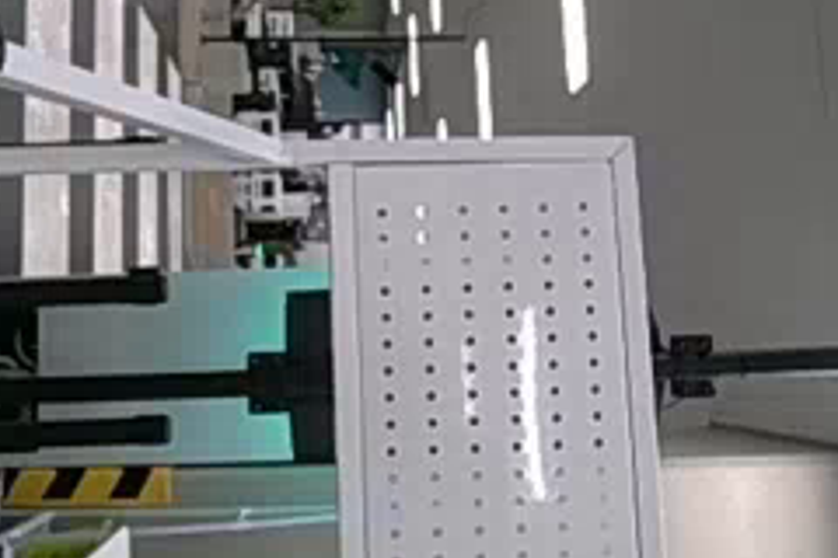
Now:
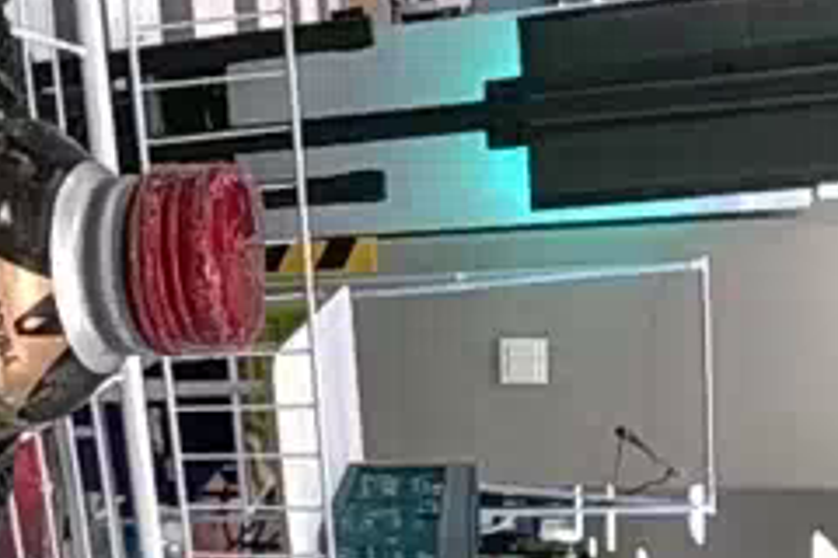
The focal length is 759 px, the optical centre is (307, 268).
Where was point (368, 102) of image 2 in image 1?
[173, 337]
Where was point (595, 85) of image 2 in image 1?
hidden
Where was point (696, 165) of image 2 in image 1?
hidden
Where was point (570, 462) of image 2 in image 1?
out of view
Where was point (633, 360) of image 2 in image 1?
out of view
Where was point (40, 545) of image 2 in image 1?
out of view
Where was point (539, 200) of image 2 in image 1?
[300, 455]
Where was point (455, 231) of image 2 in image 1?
[248, 464]
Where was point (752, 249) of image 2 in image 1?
hidden
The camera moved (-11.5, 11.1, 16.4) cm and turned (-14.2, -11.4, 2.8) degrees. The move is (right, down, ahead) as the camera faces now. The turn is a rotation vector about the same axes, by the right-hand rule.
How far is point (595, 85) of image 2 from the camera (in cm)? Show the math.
Same point in image 1: hidden, so can't triangulate
Depth by eye ≈ 118.1 cm
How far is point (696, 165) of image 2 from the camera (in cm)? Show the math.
Same point in image 1: hidden, so can't triangulate
Depth by eye ≈ 122.0 cm
